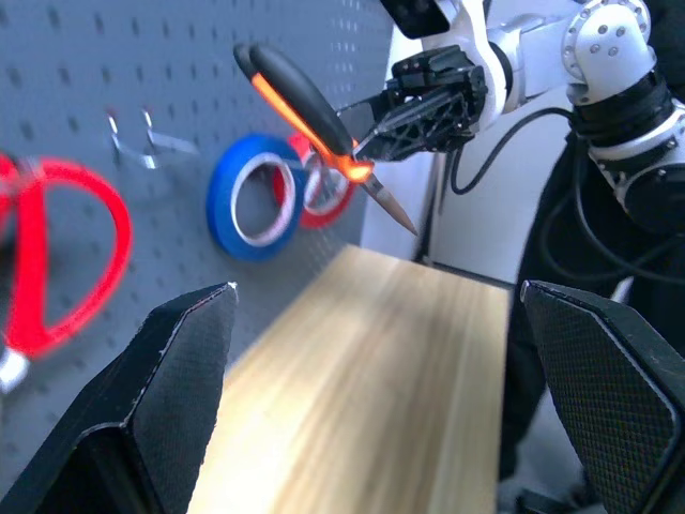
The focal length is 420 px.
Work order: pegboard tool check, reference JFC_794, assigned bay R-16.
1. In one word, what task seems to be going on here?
Organizing
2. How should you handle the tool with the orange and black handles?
Grip it firmly by its handles and keep its pointed metal tip away from people and other objects.
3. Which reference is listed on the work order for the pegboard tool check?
JFC_794
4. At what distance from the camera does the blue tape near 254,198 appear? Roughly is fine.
41 centimetres.
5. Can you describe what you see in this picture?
A robot arm holds an orange-and-black-handled tool near a grey pegboard with rolls of tape and something with a red loop handle, above a light wooden surface.
